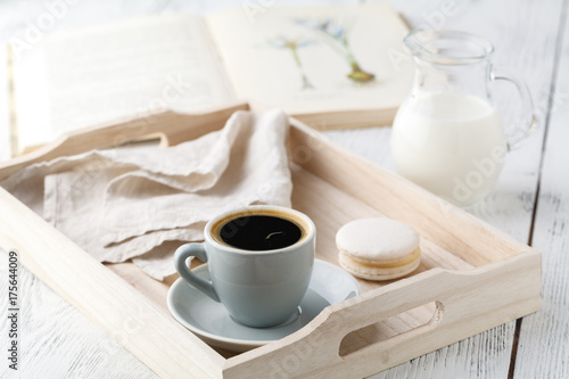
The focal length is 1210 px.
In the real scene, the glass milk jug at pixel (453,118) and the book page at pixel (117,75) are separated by 466 mm, point to point.
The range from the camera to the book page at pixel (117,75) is 1344 mm.
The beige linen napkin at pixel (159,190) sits 1037 mm from the camera.
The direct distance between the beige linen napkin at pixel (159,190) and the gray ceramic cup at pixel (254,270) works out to 250 mm.
